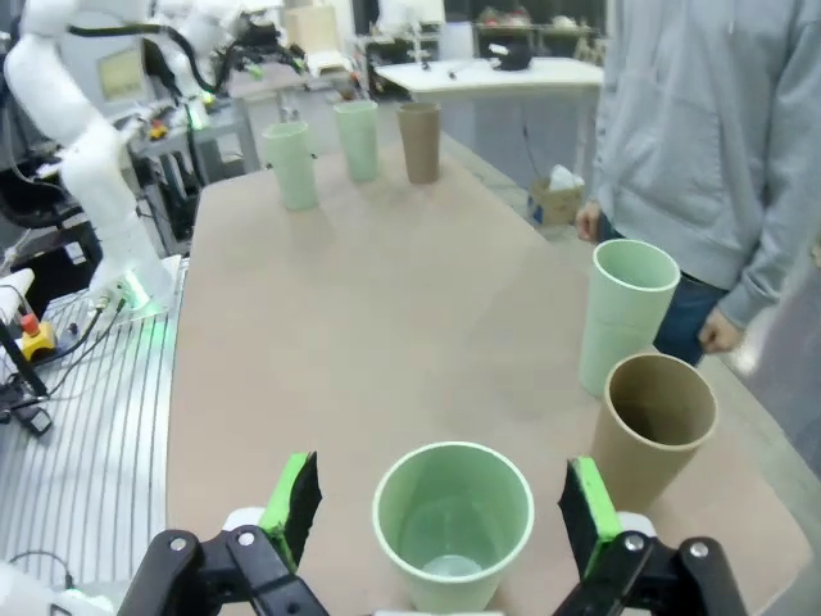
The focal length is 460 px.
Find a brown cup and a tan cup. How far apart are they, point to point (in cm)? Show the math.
Brown cup: pixel (417, 116), depth ≈ 83.7 cm
Tan cup: pixel (660, 411), depth ≈ 32.7 cm
Gap in the image plane ≈ 50.9 cm
Depth gap = 83.7 - 32.7 = 51.0 cm
Distance = √(gap in the image plane² + depth gap²) = √(50.9² + 51.0²) = 72.1 cm
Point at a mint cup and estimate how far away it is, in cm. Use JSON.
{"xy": [629, 313], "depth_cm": 39.1}
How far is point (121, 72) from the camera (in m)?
2.461
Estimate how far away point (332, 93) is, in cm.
546.8
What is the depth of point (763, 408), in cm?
145.1
